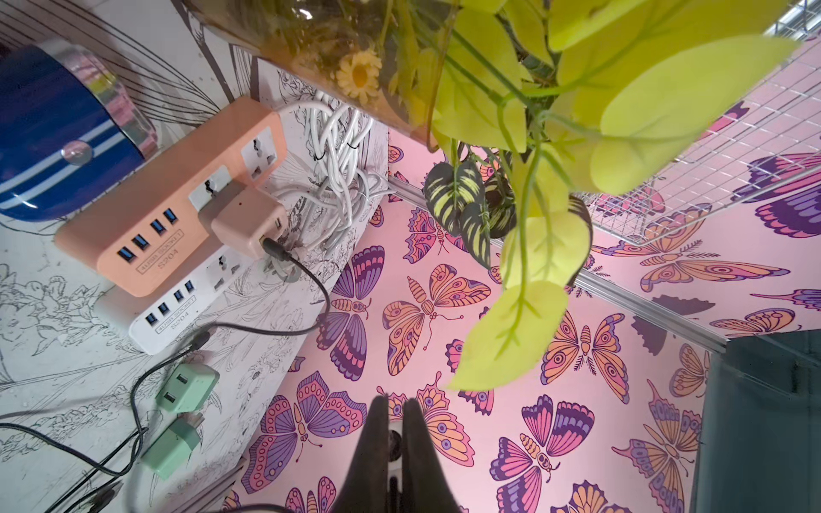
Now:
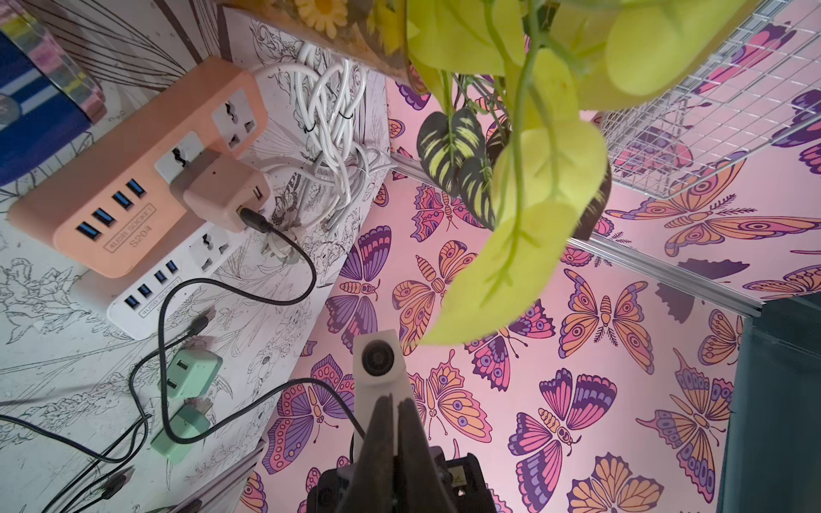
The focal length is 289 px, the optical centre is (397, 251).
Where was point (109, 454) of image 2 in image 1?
[102, 467]
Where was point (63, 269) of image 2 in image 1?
[92, 286]
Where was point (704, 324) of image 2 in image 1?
[675, 357]
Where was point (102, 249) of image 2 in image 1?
[135, 270]
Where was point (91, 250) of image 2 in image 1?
[126, 272]
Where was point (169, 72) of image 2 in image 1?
[205, 110]
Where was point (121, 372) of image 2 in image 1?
[125, 385]
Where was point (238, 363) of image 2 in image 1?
[231, 378]
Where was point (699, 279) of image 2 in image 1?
[671, 315]
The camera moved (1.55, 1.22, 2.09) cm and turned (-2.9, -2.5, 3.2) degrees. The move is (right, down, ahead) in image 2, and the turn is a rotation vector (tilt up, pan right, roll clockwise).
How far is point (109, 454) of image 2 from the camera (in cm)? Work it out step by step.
Match in image 1: (102, 467)
Lens distortion: small, but non-square pixels can throw off triangulation
Depth ≈ 26.3 cm
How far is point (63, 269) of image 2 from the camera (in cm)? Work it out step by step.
Match in image 1: (92, 286)
Lens distortion: small
Without the rotation = (92, 286) rotated by (2.9, 2.5, -3.2) degrees = (121, 286)
Disparity in x = 121 − 63 = 58 px
Pixels from centre = 121 − 397 = -276 px
Depth = (focal length × move right − pixels from centre × move ahead) ÷ disparity = (289 × 1.55 − (-276) × 2.09) ÷ 58 = (447.95 − (-576.84)) ÷ 58 = 1024.79 ÷ 58 = 17.7 cm
